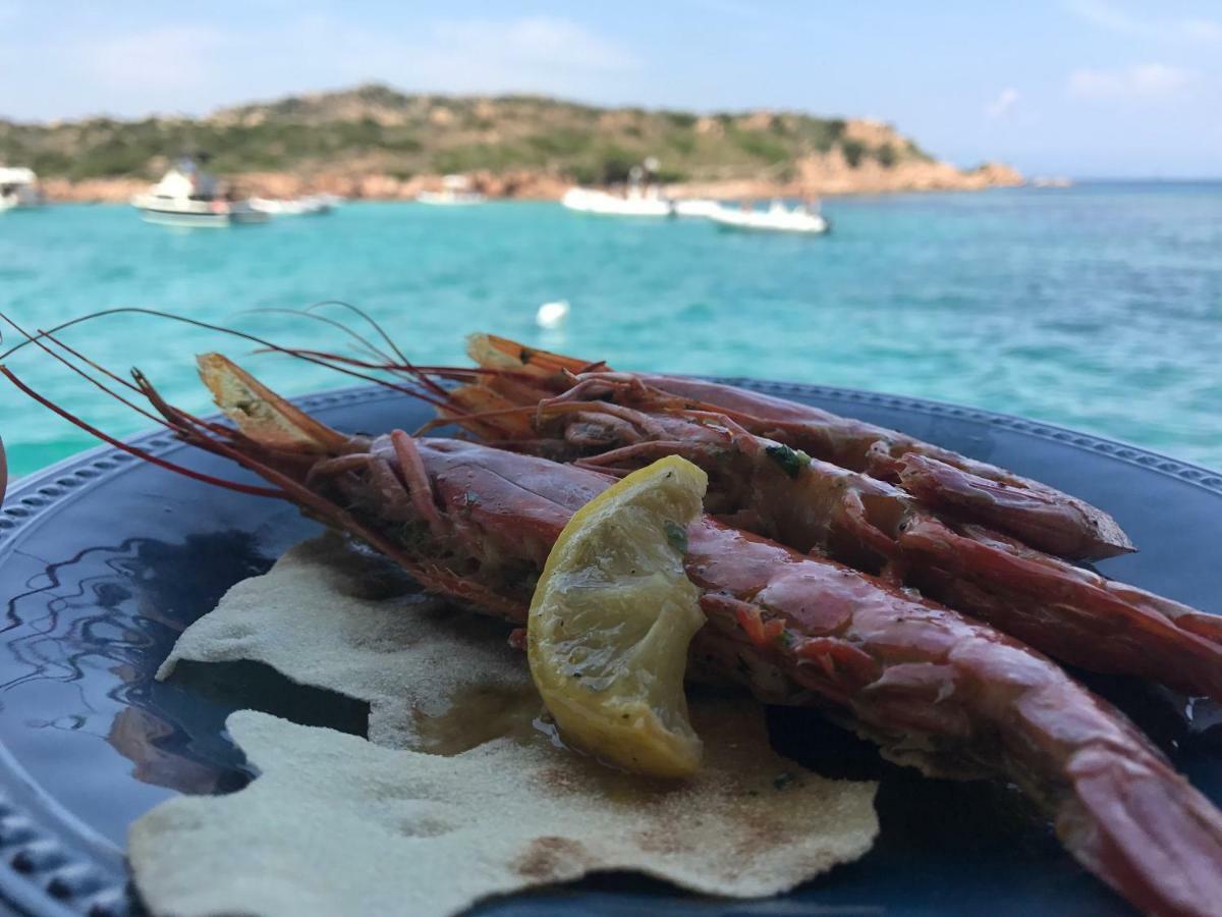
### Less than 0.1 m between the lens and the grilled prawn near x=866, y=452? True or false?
False.

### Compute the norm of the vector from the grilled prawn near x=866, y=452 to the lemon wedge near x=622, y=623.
0.065 m.

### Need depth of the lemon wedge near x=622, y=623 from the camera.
0.217 m.

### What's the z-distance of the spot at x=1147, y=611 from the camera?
0.222 m.

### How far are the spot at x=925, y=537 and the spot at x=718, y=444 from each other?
0.045 m.

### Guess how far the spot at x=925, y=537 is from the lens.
0.228 m.

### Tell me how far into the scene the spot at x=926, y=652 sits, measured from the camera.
0.218 m.

